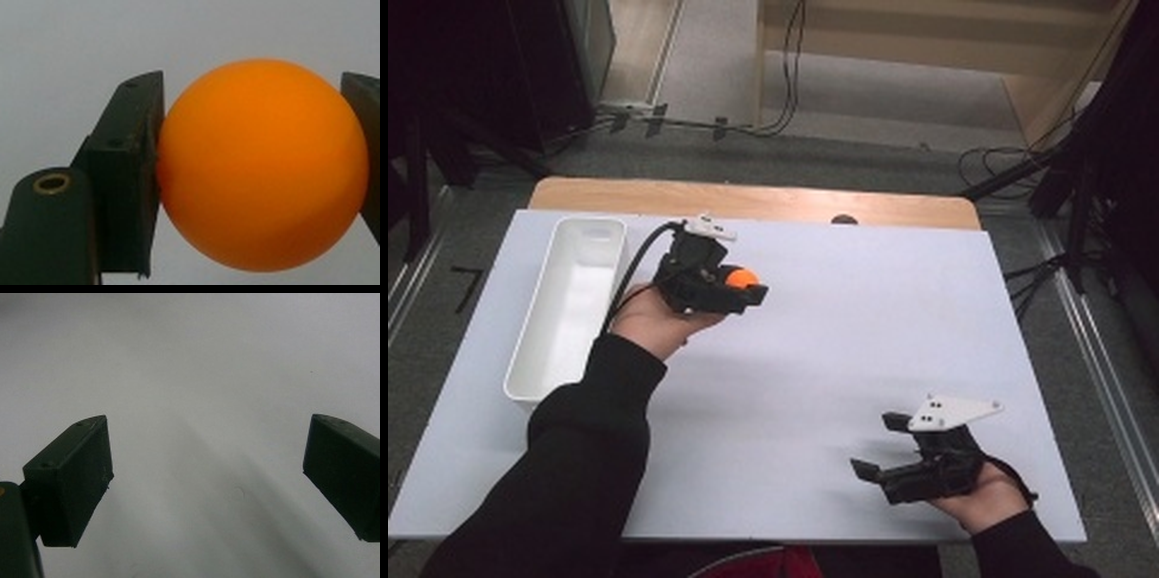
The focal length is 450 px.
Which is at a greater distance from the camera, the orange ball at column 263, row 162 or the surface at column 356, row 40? It would be the surface at column 356, row 40.
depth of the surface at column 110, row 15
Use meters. 0.278 m from the camera.
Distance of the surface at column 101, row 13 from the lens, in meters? Around 0.278 m.
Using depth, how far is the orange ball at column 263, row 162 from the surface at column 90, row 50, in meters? I get 0.208 m.
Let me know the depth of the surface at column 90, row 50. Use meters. About 0.265 m from the camera.
